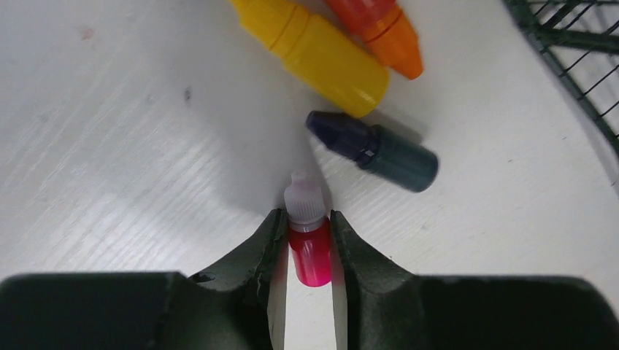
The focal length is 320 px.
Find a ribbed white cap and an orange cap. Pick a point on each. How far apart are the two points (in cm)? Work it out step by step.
Ribbed white cap: pixel (306, 209), depth ~ 13.5 cm
Orange cap: pixel (390, 36), depth ~ 10.3 cm
Offset in the image plane ~ 6.6 cm
Depth offset = 13.5 - 10.3 = 3.2 cm
Straight-line distance = sqrt(offset in the image plane**2 + depth offset**2) = sqrt(6.6**2 + 3.2**2) = 7.3 cm
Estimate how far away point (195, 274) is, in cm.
8.0
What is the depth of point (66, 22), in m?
0.099
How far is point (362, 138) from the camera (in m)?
0.122
